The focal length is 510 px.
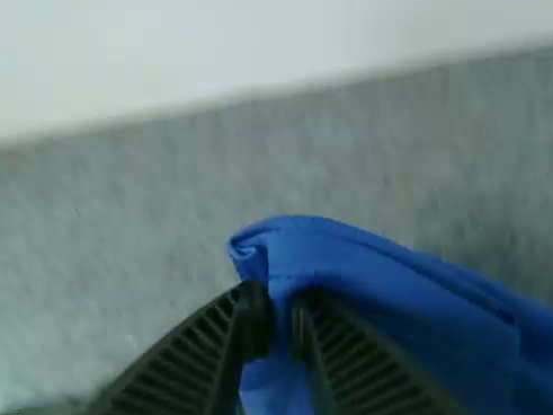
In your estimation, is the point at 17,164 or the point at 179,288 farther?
the point at 17,164

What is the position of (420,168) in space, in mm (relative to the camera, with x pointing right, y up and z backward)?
(130, 35, -452)

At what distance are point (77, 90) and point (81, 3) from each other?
0.348 feet

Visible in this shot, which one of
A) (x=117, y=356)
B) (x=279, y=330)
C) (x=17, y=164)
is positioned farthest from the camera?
(x=17, y=164)

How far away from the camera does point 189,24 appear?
470 mm

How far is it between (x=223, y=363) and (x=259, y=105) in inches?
18.55

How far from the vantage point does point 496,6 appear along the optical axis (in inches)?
18.17

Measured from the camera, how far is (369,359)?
0.099 m

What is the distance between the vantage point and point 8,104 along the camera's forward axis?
0.544 m

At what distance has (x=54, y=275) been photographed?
482 mm

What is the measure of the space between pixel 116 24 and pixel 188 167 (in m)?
0.145

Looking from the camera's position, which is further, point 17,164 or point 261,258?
point 17,164

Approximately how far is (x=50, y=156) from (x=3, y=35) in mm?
147

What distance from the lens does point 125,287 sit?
17.91 inches

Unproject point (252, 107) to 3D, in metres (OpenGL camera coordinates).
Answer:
(-0.025, 0.107, -0.550)

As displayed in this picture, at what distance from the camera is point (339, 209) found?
44.7 centimetres

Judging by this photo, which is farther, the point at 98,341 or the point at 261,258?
the point at 98,341

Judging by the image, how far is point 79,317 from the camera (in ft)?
1.473

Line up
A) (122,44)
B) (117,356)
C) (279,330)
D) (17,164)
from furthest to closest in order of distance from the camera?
(17,164) > (122,44) > (117,356) > (279,330)

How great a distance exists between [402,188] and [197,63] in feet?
0.774

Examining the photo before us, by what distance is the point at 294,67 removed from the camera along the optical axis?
0.516 metres

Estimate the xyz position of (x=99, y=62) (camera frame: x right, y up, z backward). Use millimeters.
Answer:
(-170, 139, -501)

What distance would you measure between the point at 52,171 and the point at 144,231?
15.5 cm
